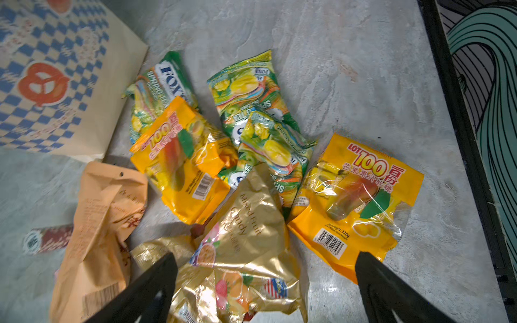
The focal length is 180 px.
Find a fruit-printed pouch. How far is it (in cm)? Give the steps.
Position in the image: (358, 193)
Opposite edges: (322, 258), (384, 154)
Span in the image = sqrt((384 - 322)**2 + (258 - 154)**2) = 121 px
Actual span ~ 16.7 cm
Distance = focal length * actual span / span in the image = 180 * 16.7 / 121 = 24.8 cm
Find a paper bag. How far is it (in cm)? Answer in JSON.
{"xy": [72, 55], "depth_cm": 26.0}
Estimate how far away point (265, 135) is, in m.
0.30
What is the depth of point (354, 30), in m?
0.36
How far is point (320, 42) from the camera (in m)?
0.36
